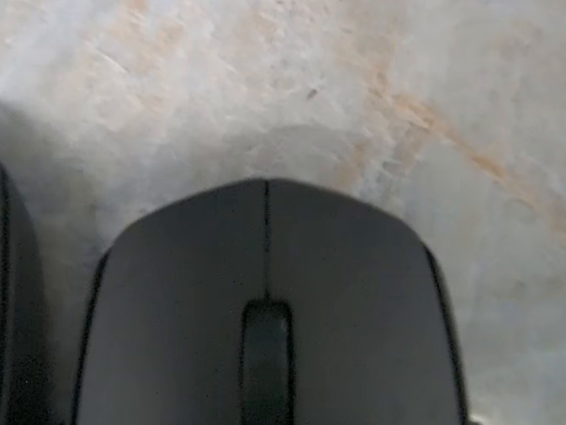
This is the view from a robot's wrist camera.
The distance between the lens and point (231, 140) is 10.4 centimeters.
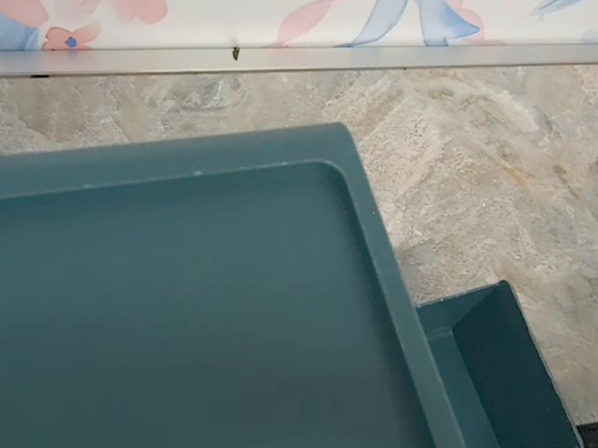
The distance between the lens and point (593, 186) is 46.9 centimeters.
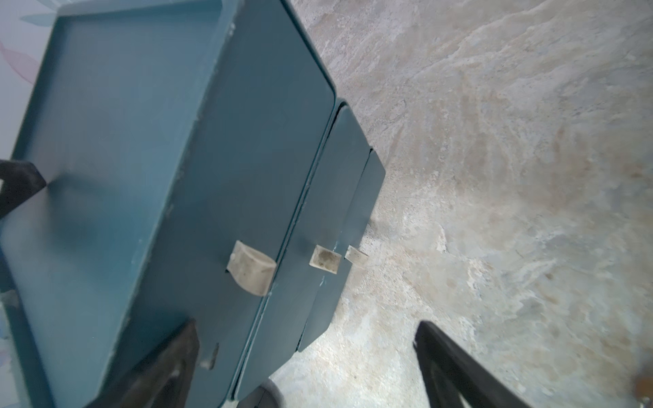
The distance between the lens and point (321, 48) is 34.0 centimeters.
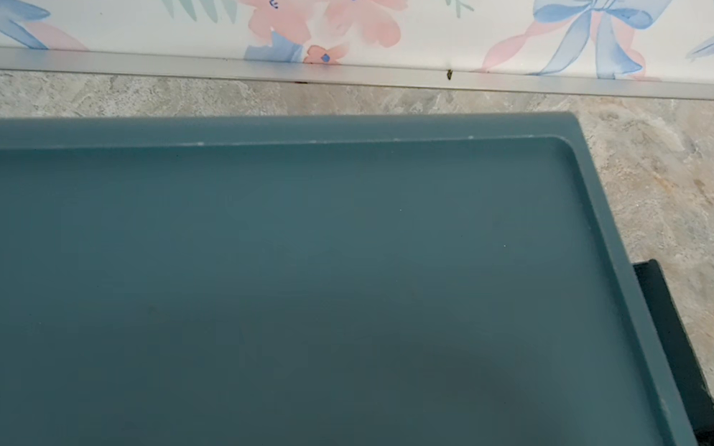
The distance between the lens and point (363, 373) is 11.6 centimeters.
